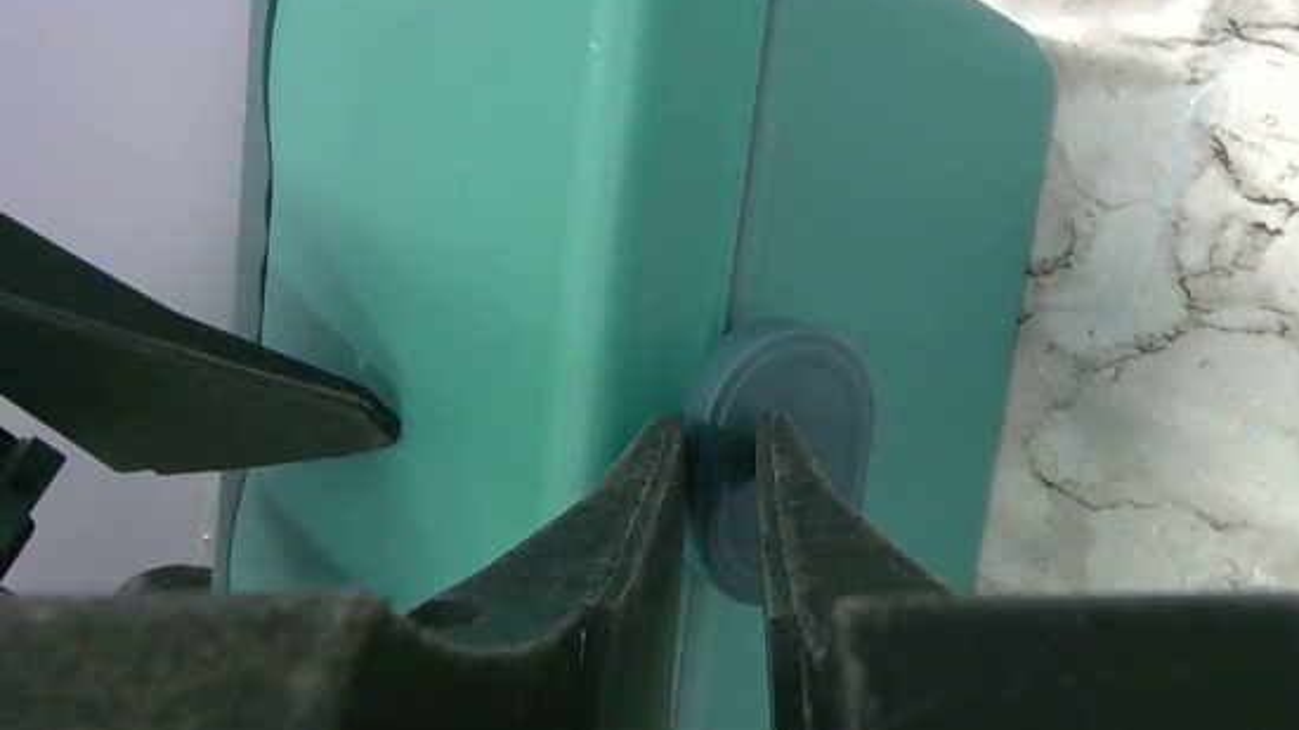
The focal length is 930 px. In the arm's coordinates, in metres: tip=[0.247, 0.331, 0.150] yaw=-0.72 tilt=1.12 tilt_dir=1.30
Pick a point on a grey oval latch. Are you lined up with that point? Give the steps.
Grey oval latch: at (773, 365)
Going straight down, the gripper lands at: (724, 439)
Offset right in the picture ≈ 0.004 m
Offset up in the picture ≈ 0.012 m
Picture right, in the arm's axes = (cos(yaw), sin(yaw)) = (cos(-0.72), sin(-0.72)) = (0.752, -0.659)
Picture up, in the arm's axes = (-sin(yaw), cos(yaw)) = (0.659, 0.752)
Move = offset right × picture right + offset up × picture up = 0.004 × (0.752, -0.659) + 0.012 × (0.659, 0.752) = (0.011, 0.006) m
Target = tip + move = (0.247, 0.331) + (0.011, 0.006) = (0.258, 0.337) m
Length of the move = √(0.011² + 0.006²) = 0.013 m
Lined up (within 0.02 m)? 0.013 < 0.02, so yes
